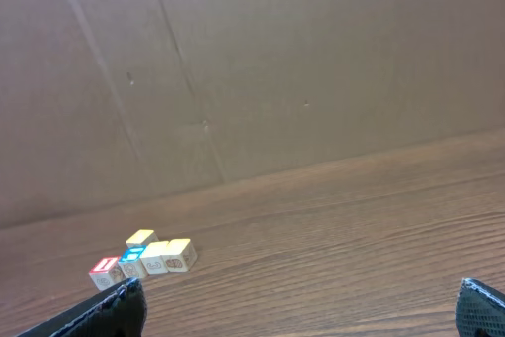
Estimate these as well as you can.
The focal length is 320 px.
the white block at [152, 255] side-to-side offset from the gripper axis (centimetres; count right as positive): -19
the whitish block at [180, 257] side-to-side offset from the gripper axis (centimetres; use signs: + is right): -15
the whitish block at [180, 257] depth from viewpoint (centimetres): 41
the white block at [152, 255] depth along approach from the fingertips (centimetres): 26
